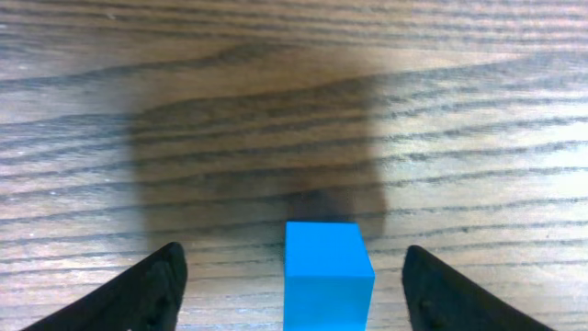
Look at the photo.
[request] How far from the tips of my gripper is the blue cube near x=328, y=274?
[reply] 1.8 cm
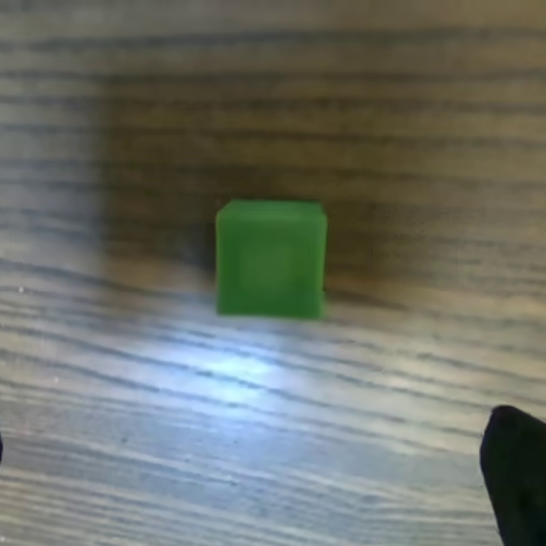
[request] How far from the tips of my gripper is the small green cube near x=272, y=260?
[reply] 4.1 cm
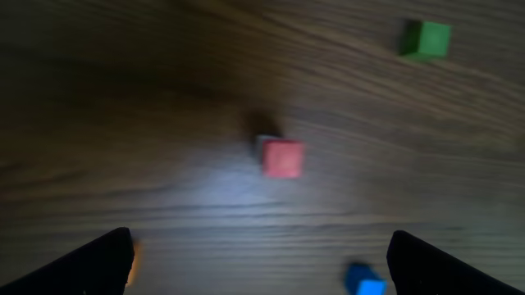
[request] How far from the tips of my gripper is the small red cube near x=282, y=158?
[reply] 9.7 cm
